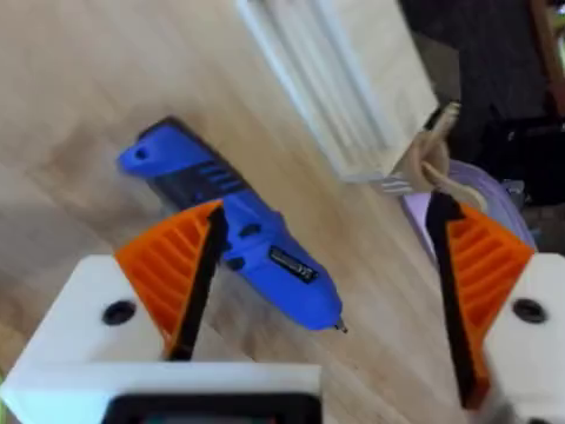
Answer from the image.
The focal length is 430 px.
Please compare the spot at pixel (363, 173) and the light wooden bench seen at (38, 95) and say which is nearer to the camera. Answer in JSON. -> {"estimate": "light wooden bench seen at (38, 95)"}
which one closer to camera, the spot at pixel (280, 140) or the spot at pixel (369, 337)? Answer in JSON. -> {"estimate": "spot at pixel (280, 140)"}
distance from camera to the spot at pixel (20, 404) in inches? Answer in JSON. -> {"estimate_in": 4.0}
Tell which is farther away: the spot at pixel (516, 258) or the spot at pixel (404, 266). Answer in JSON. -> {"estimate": "spot at pixel (404, 266)"}
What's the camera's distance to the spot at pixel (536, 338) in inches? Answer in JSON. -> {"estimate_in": 4.0}
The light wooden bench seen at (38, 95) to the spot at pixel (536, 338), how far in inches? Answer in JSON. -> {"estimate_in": 10.2}
